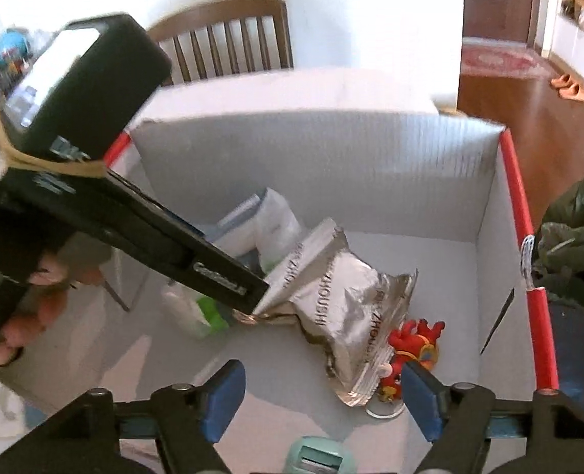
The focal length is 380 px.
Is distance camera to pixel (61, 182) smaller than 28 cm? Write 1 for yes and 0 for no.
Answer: 1
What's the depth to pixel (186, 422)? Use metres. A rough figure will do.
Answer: That's 0.07 m.
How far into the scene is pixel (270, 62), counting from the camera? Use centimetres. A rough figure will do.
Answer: I'd estimate 110 cm.
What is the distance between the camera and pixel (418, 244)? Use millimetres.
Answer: That's 285 mm.
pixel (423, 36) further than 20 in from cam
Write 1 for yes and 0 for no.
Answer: 1
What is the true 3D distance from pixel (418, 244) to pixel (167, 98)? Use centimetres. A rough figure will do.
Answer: Somewhere around 47 cm.
